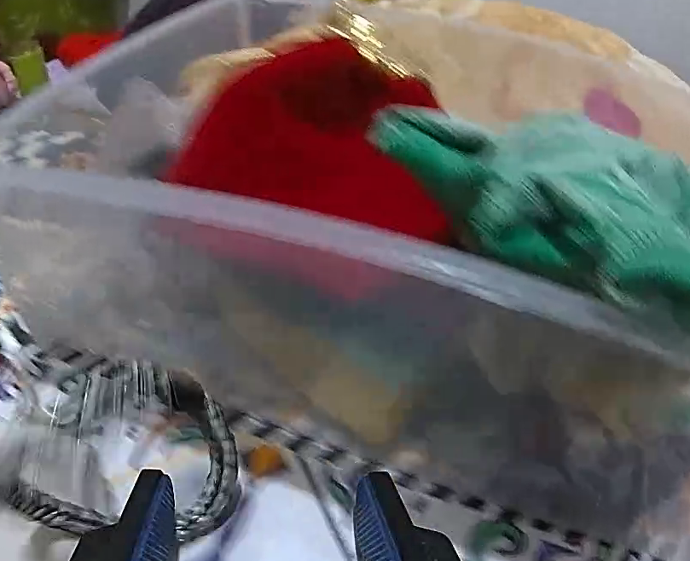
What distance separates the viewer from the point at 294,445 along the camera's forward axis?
0.134 meters

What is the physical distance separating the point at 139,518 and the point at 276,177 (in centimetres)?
7.8

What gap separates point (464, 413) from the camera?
0.102 m

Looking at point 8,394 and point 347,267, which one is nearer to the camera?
point 347,267

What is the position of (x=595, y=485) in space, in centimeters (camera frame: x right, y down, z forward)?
(5.7, 4.2, 10.1)

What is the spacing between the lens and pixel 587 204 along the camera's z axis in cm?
7.8

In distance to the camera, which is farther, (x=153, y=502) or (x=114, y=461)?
(x=114, y=461)

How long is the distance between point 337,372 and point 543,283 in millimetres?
50

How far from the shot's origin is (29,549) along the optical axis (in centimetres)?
10.3

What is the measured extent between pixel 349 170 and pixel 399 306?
5.0 centimetres

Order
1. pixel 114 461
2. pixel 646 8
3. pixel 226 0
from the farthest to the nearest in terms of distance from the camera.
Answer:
1. pixel 646 8
2. pixel 226 0
3. pixel 114 461

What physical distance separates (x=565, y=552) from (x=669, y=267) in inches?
3.32

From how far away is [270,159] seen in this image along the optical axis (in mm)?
119

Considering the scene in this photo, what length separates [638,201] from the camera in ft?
0.269

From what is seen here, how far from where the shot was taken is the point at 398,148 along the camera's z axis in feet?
0.304

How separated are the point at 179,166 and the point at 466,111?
0.143m

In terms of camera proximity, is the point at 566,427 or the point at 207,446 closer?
the point at 566,427

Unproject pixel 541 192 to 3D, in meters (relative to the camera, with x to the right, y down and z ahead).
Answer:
(0.033, -0.015, 0.083)

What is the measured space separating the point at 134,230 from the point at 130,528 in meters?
0.056

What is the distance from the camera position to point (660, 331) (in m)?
0.071

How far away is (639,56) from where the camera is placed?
24.78 inches

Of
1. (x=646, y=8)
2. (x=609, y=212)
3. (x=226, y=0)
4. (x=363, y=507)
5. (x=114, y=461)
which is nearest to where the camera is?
(x=609, y=212)

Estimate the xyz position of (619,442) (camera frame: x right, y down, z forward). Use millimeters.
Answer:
(54, 29, 89)
